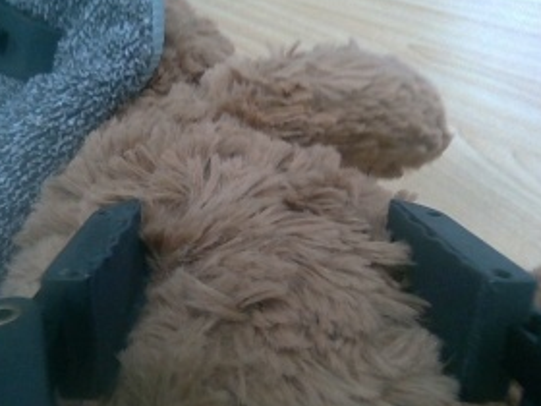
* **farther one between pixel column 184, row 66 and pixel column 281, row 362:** pixel column 184, row 66
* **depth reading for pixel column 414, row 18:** 12.7 in
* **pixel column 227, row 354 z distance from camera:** 2.9 in
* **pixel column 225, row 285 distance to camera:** 3.1 in
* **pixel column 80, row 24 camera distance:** 5.5 in
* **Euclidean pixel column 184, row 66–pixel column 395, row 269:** 4.1 in
